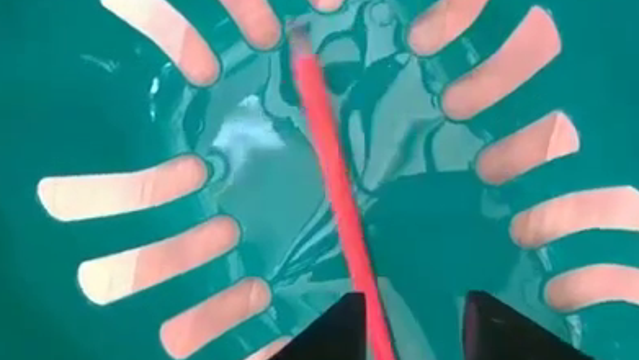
From which side should air be blown at the teal basket located at (x=10, y=89) to move it toward the photo's middle, right or left?
left
Does hugging the left side of the frame give more or less clearance from the teal basket located at (x=10, y=89) than hugging the right side?
less
